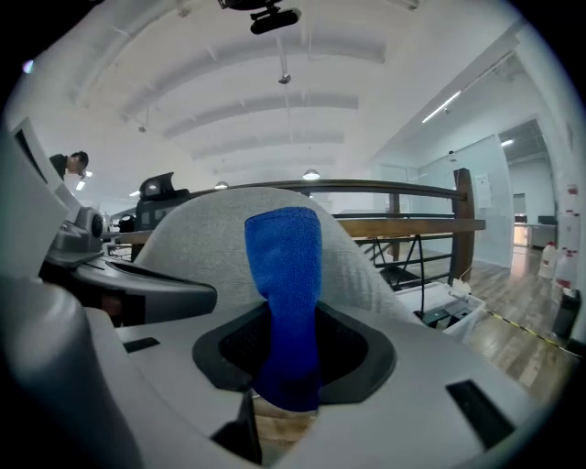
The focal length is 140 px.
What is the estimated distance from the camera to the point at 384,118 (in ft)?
5.637

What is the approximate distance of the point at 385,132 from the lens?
1800 millimetres

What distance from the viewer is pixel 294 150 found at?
4337 millimetres

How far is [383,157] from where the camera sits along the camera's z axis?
251.9cm

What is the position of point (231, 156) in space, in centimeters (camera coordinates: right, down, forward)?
(-223.0, -276.2, 431.3)

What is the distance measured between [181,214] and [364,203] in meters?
3.973

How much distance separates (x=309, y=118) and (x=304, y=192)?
353.4cm

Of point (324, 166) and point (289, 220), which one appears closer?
point (289, 220)

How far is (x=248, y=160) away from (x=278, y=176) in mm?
1489

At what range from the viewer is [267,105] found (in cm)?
253.4

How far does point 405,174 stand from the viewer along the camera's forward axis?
121.07 inches

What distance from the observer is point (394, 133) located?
63.59 inches

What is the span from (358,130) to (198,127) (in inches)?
162.45

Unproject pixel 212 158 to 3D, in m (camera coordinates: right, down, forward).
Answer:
(-2.919, -2.701, 4.230)

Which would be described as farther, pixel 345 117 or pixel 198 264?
pixel 345 117

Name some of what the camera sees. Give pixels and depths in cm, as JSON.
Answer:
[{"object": "blue cloth", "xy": [287, 301], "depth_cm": 8.5}]

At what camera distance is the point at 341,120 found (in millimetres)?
3017

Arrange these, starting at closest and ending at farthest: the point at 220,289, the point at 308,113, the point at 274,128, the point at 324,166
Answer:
1. the point at 220,289
2. the point at 308,113
3. the point at 274,128
4. the point at 324,166
